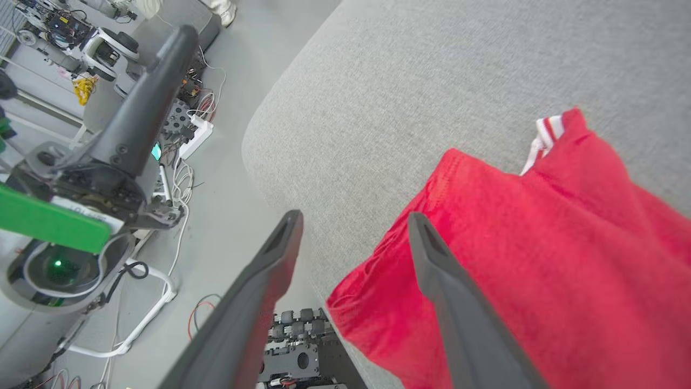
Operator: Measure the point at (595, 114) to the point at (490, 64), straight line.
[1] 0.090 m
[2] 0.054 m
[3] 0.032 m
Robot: [1]
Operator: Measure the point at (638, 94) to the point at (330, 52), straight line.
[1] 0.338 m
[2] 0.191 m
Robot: [1]
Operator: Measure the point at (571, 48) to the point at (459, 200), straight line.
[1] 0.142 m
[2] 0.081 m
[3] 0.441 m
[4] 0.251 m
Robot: [1]
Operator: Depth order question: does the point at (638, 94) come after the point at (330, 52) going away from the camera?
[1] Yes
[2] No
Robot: [2]
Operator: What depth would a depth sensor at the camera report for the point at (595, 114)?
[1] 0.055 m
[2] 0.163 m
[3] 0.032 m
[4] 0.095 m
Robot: [2]
